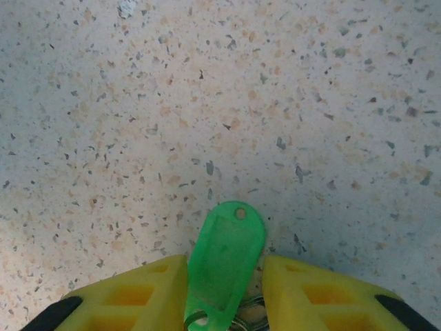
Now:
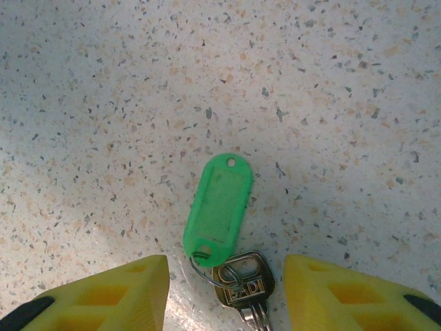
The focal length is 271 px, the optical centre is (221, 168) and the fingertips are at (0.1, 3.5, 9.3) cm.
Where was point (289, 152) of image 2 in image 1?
[312, 224]
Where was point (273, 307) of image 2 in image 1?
out of view
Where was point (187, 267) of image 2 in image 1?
out of view
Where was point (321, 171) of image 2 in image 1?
[352, 249]
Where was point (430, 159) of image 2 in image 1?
out of view
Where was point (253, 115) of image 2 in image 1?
[265, 173]
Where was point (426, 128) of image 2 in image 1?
out of view
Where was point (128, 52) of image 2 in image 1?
[108, 83]
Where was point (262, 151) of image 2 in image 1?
[278, 220]
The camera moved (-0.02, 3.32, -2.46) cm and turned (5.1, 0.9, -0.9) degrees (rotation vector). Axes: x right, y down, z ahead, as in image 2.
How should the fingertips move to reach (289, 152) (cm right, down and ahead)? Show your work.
Match in image 1: (312, 224)
Lens distortion: small
With the camera's turn undone = (312, 224) rotated by (-5.1, -0.9, 0.9) degrees = (308, 251)
Parallax in y = 251 - 152 = 99 px
Pixels from centre = 251 - 168 = 83 px
Depth = (focal length × move down - pixels from centre × move ahead) / parallax = (271 × 3.32 - 83 × (-2.46)) / 99 = (899.72 - (-204.18)) / 99 = 1103.9 / 99 = 11.2 cm
Right of the camera = (x - centre x) × depth / focal length = (289 - 221) × 11.2 / 271 = 2.8 cm
Down from the camera = (y - centre y) × depth / focal length = (152 - 168) × 11.2 / 271 = -0.7 cm
From the fingertips = (right, down, depth) - fingertips = (2.8, -0.7, 11.2) - (0.1, 3.5, 9.3) = (2.7, -4.2, 1.9) cm
Is that point where the fingertips would close? no
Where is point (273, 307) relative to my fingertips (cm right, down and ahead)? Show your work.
Match in image 1: out of view, so can't triangulate
Depth ≈ 10.8 cm
Right of the camera = (x - centre x) × depth / focal length = (273 - 221) × 10.8 / 271 = 2.1 cm
Down from the camera = (y - centre y) × depth / focal length = (307 - 168) × 10.8 / 271 = 5.5 cm
From the fingertips = (right, down, depth) - fingertips = (2.1, 5.5, 10.8) - (0.1, 3.5, 9.3) = (2.0, 2.0, 1.5) cm
Is that point where the fingertips would close? no
